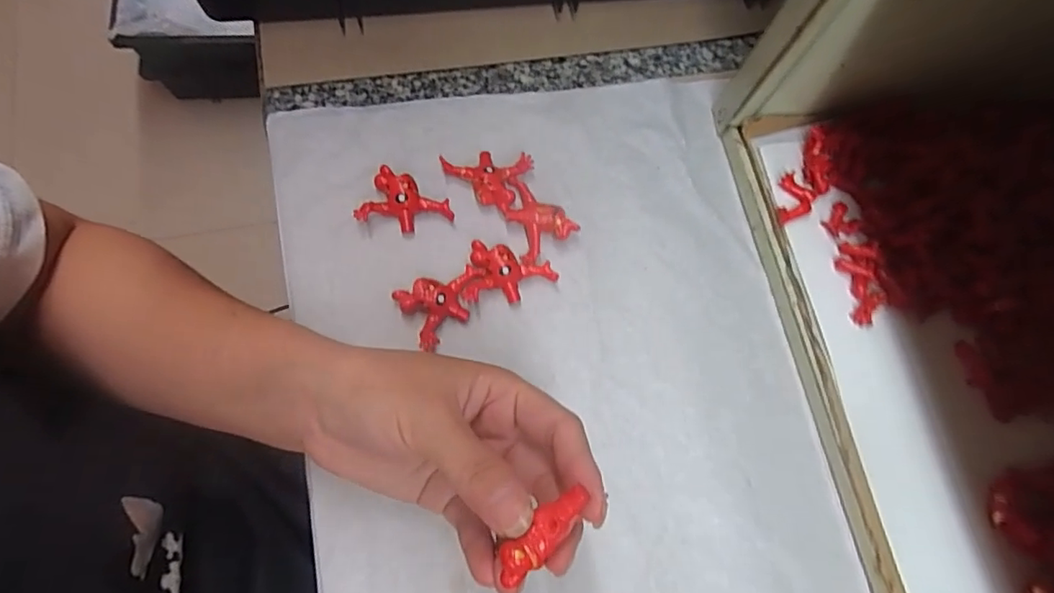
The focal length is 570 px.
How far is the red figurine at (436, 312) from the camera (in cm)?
28.7
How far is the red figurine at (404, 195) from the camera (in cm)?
29.8
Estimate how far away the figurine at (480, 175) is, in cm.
30.8
